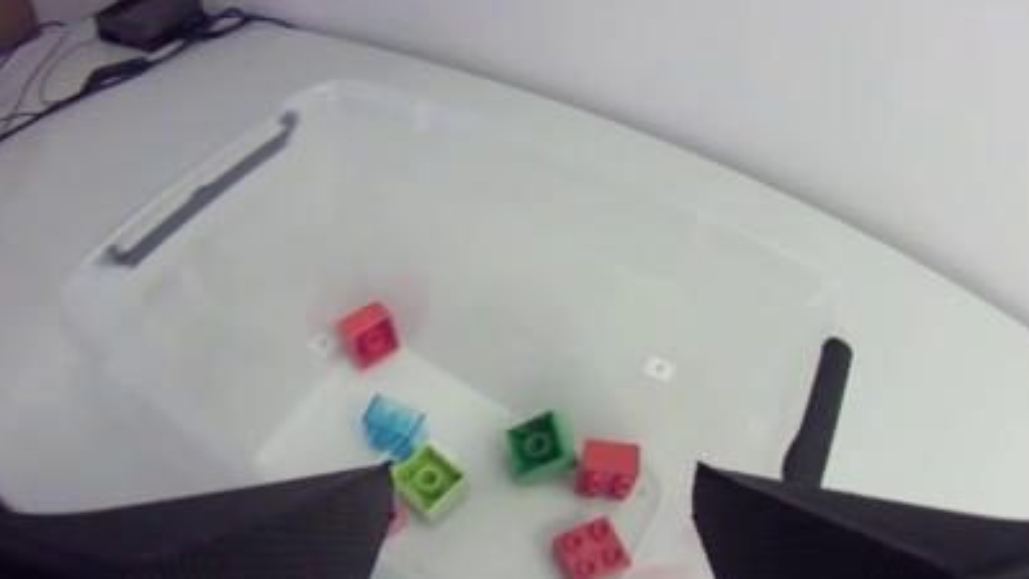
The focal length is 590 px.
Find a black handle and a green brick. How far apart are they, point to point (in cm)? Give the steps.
Black handle: pixel (811, 446), depth ≈ 16.1 cm
Green brick: pixel (541, 446), depth ≈ 32.8 cm
Offset in the image plane ≈ 8.9 cm
Depth offset = 32.8 - 16.1 = 16.7 cm
Distance = √(offset in the image plane² + depth offset²) = √(8.9² + 16.7²) = 18.9 cm
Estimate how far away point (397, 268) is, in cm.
33.4
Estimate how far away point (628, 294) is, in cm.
26.5
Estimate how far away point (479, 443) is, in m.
0.35
